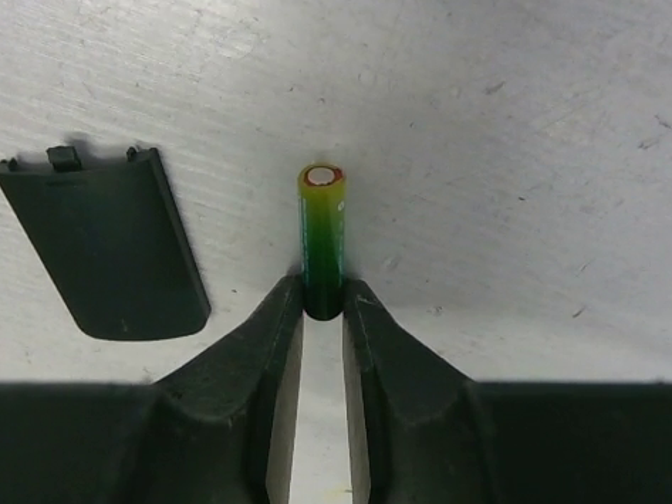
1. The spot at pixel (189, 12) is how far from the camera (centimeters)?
10.4 centimeters
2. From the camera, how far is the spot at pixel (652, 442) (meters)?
0.033 meters
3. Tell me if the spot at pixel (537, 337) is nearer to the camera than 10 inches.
yes
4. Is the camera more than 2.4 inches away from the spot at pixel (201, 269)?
yes
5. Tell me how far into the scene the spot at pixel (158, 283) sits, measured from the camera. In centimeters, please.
14.3 centimeters
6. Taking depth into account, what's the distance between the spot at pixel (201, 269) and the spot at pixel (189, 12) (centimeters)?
6.7 centimeters
